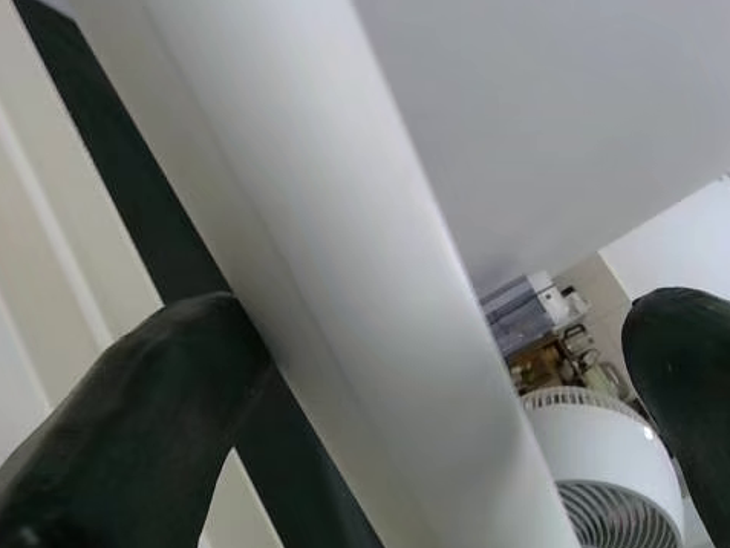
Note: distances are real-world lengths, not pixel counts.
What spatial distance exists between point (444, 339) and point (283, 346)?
2.2 cm

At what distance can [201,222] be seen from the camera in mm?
88

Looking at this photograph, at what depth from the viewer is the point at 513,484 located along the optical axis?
0.094 m

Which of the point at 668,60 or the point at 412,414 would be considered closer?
the point at 412,414

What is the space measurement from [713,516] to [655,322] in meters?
0.026

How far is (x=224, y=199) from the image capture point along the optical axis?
8.0 cm

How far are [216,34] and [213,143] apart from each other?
0.49 inches

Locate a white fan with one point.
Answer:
[611, 467]

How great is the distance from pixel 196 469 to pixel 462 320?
0.039m

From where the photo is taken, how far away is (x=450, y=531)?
91mm

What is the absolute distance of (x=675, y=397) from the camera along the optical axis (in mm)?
82

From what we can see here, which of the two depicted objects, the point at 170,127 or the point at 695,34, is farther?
the point at 695,34

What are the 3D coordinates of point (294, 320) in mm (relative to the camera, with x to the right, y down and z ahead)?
(-9, 6, 84)

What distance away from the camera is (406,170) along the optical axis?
82mm

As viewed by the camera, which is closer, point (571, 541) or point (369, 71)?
point (369, 71)

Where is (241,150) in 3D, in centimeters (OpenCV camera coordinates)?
(-1.5, -1.5, 7.6)

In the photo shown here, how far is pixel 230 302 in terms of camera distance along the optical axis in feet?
0.300

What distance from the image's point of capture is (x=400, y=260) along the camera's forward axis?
0.081 metres
